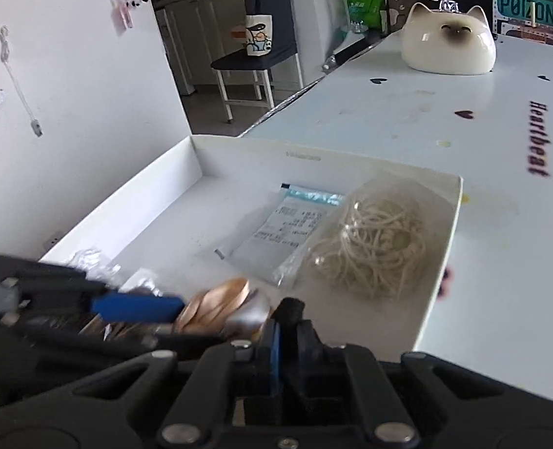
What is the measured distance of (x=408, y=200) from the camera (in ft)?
0.839

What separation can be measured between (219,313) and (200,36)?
2790 mm

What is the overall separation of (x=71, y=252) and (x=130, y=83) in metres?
1.136

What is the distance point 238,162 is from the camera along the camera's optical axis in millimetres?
358

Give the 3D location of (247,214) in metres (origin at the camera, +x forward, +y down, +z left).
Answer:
(0.327, -0.009, 0.026)

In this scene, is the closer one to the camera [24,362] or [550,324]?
[24,362]

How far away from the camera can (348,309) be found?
0.231 meters

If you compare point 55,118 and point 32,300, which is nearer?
point 32,300

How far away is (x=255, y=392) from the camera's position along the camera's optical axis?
8.8cm

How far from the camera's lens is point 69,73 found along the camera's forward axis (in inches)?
39.06

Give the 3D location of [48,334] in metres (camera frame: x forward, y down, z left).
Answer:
(0.120, 0.043, 0.091)

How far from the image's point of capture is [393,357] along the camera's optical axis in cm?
19.8

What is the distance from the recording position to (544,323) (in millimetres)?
189

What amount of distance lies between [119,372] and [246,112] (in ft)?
7.984

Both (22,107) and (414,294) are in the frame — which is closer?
(414,294)

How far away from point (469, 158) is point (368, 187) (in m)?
0.159

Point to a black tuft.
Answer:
(291, 308)

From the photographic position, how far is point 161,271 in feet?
0.965
